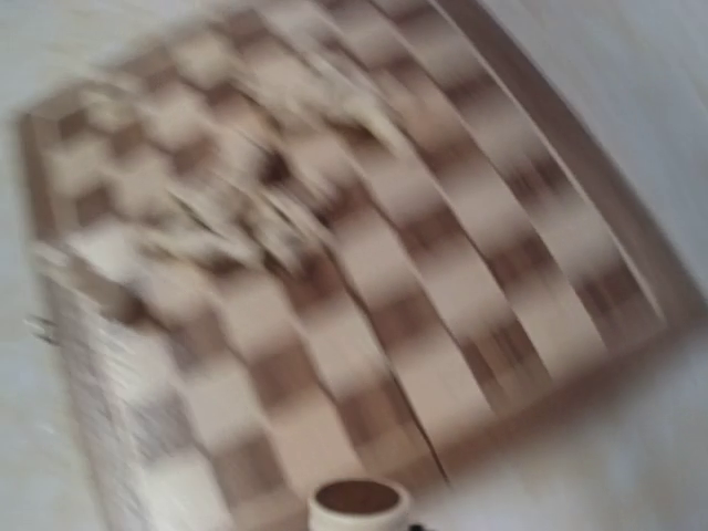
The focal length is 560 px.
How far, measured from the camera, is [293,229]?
25.3 cm

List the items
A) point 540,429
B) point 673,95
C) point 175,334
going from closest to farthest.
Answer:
point 540,429, point 175,334, point 673,95

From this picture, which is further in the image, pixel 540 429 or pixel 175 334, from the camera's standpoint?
pixel 175 334

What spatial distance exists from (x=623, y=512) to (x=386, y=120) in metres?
0.22

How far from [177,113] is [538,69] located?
0.21 m

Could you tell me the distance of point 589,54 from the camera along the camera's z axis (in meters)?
0.32

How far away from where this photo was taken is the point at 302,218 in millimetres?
258

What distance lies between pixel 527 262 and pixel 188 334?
155 millimetres

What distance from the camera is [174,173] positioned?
0.28 metres

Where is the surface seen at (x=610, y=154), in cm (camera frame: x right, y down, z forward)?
(14.4, -6.1, 29.1)

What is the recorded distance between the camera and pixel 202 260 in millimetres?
261

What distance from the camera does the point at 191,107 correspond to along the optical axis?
297 mm

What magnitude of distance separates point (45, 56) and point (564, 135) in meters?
0.35

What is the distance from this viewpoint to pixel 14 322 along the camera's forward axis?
0.29 meters

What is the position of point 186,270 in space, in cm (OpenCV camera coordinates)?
(-7.7, 0.2, 26.1)

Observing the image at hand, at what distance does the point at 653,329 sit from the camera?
0.23m

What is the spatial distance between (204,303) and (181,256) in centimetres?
2.7

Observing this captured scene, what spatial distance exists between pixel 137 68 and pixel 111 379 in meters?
0.18

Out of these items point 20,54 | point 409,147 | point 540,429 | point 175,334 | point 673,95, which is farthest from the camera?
point 20,54

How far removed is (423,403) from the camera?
0.747 ft

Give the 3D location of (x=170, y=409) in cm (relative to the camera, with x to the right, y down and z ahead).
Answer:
(-7.8, 6.3, 23.7)

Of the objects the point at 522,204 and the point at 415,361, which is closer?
the point at 415,361
